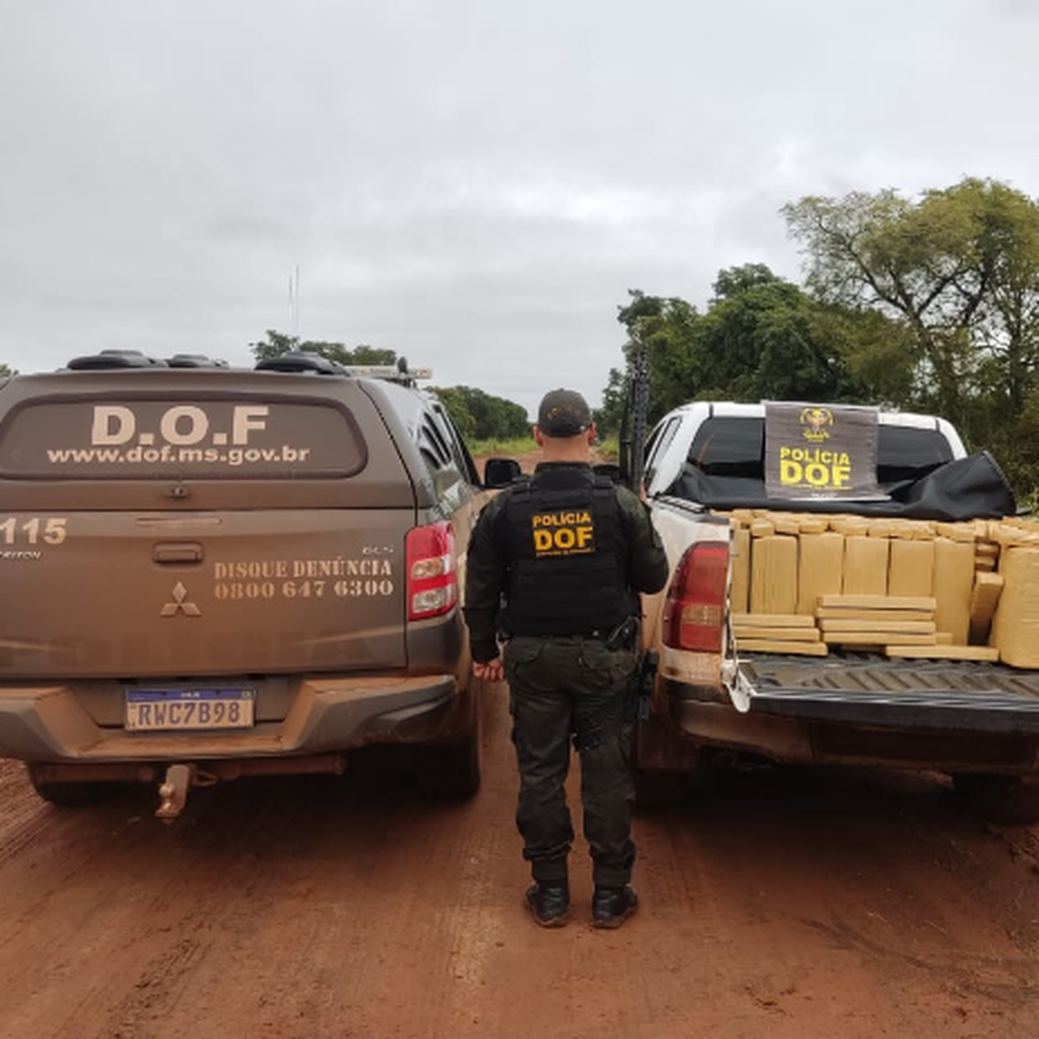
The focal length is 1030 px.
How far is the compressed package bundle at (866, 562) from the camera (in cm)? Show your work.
Edge pixels: (866, 536), (866, 595)
Actual span ≈ 23.5 cm
Apparent span = 595 - 536 = 59 px
Depth = focal length · actual span / apparent span = 1030 · 23.5 / 59 = 410.3 cm
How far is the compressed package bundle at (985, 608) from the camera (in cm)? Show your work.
Edge pixels: (991, 571), (977, 645)
Actual span ≈ 30.7 cm
Apparent span = √((991 - 977)² + (645 - 571)²) = 75 px
Depth = focal length · actual span / apparent span = 1030 · 30.7 / 75 = 421.6 cm
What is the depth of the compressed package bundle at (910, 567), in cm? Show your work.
Edge pixels: (910, 539), (910, 596)
Actual span ≈ 23.2 cm
Apparent span = 596 - 539 = 57 px
Depth = focal length · actual span / apparent span = 1030 · 23.2 / 57 = 419.2 cm
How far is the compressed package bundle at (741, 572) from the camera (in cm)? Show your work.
Edge pixels: (740, 521), (737, 613)
Actual span ≈ 36.1 cm
Apparent span = √((740 - 737)² + (613 - 521)²) = 92 px
Depth = focal length · actual span / apparent span = 1030 · 36.1 / 92 = 404.2 cm
